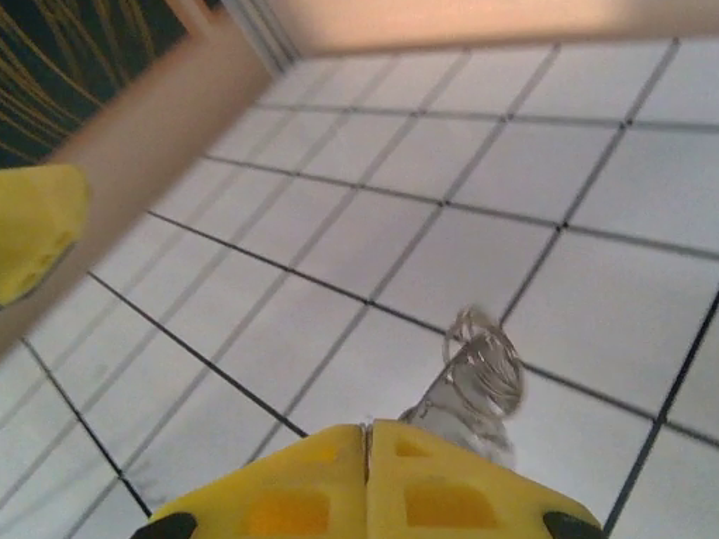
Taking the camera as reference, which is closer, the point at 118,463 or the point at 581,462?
the point at 581,462

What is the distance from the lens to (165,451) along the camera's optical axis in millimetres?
406

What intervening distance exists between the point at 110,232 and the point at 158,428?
14.85 inches

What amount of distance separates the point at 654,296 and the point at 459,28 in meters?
0.392

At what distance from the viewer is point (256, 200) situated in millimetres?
575

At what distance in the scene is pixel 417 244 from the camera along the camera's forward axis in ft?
1.378

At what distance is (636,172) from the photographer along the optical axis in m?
0.362

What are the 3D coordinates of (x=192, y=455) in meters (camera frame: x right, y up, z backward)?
(-0.117, -0.130, -0.391)

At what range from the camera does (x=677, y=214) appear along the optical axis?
328mm

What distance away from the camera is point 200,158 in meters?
0.720

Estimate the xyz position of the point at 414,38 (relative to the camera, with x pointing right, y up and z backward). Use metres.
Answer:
(0.064, 0.268, -0.634)

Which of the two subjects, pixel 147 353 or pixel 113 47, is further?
pixel 113 47

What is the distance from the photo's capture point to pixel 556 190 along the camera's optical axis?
1.269 feet

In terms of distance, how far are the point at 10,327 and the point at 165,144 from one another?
0.964 ft

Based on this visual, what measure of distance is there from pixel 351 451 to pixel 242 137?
66.5 cm

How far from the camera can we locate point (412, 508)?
70mm

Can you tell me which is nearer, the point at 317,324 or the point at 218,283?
the point at 317,324
